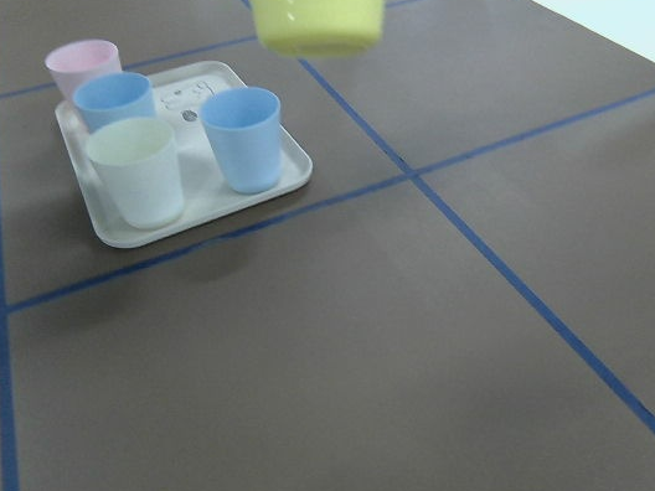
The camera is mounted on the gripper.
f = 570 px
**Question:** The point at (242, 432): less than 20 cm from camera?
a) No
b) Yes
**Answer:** a

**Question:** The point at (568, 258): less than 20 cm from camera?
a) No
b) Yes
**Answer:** a

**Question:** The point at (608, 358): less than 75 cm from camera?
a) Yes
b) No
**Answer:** a

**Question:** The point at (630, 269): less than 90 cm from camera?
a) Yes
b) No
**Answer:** a

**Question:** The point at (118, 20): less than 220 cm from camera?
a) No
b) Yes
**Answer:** b

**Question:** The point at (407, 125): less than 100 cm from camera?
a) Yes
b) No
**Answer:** a

